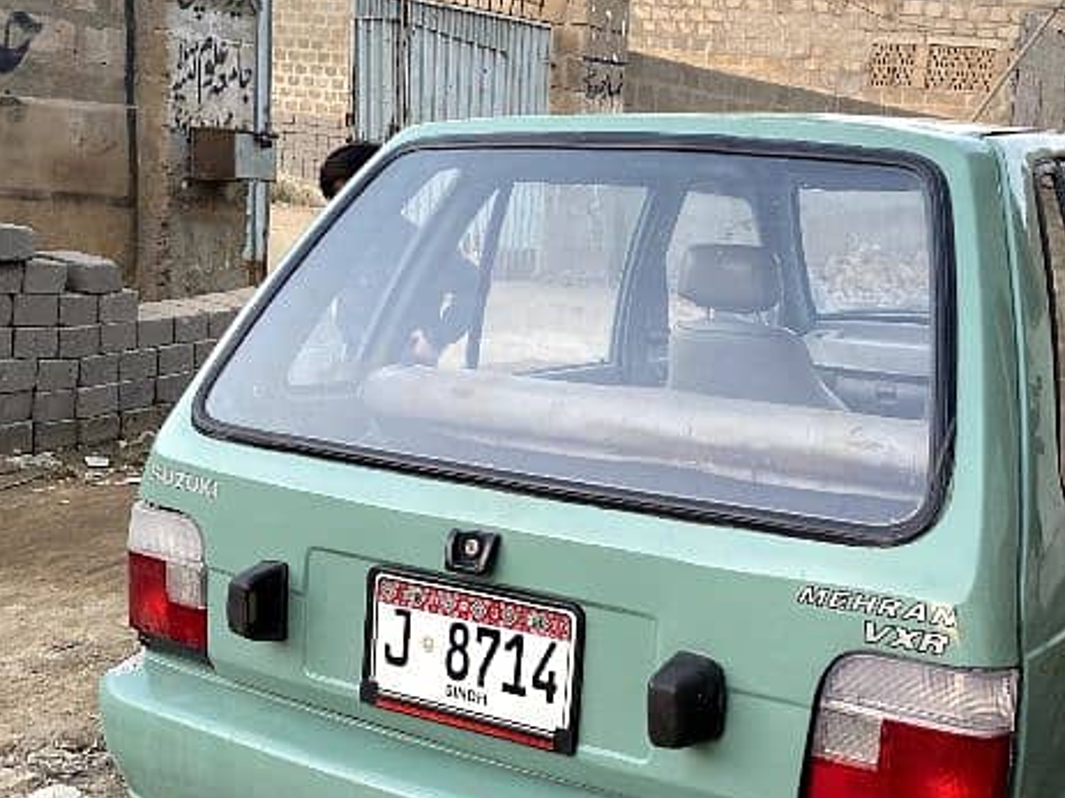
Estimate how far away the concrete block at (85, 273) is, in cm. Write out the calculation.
Edges: (39, 263), (122, 277)
Real span ≈ 38.8 cm
Span in pixels = √((122 - 39)² + (277 - 263)²) = 84 px
Focal length ≈ 1400 px
Distance from the camera = focal length × real span / span in pixels = 1400 × 38.8 / 84 = 646.7 cm
